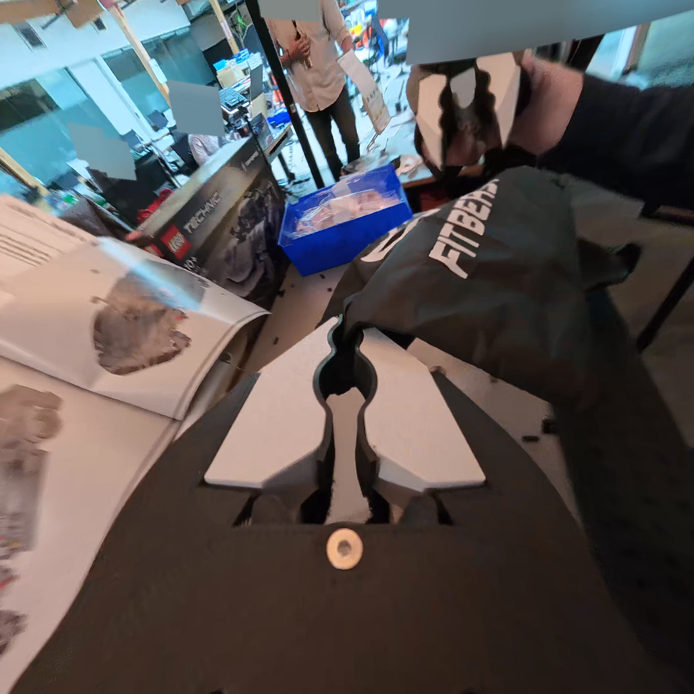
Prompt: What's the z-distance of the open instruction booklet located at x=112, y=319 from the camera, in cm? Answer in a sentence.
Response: The depth is 28 centimeters.

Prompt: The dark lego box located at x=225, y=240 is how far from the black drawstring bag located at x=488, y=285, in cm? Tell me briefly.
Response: Roughly 54 centimeters in a straight line.

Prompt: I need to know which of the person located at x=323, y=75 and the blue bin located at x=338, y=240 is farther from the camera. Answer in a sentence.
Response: The person sits farther back.

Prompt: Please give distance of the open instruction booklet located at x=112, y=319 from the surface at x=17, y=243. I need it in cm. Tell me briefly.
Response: Close to 15 centimeters.

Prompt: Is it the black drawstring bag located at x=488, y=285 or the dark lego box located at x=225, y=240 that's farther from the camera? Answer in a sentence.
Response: That would be the dark lego box.

